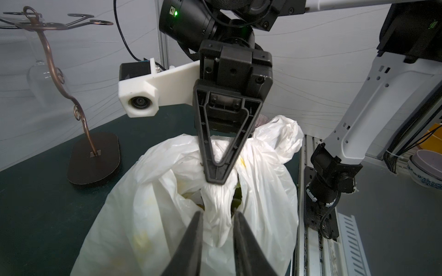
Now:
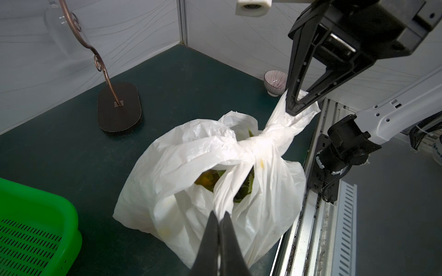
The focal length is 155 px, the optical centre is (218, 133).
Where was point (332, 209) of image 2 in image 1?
[337, 248]
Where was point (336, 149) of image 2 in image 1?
[322, 177]
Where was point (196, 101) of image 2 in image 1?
hidden
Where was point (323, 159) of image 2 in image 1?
[314, 191]
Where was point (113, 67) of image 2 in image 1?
[94, 120]
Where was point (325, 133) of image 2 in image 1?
[310, 165]
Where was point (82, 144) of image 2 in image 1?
[42, 203]
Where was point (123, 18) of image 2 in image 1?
[109, 76]
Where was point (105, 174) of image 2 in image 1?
[65, 238]
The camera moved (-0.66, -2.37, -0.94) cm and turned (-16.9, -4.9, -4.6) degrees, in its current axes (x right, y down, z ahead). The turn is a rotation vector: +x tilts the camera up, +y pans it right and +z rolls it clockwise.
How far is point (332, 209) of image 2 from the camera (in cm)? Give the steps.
Same point in image 1: (337, 248)
Lens distortion: small, but non-square pixels can throw off triangulation
Depth ≈ 37.1 cm
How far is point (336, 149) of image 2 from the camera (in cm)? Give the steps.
Same point in image 1: (322, 177)
Lens distortion: small
Corrected for the turn = (322, 177) rotated by (16.9, 4.9, 4.6) degrees = (335, 140)
Parallax in y = 140 - 149 = -9 px, too small to triangulate
Depth ≈ 36.9 cm
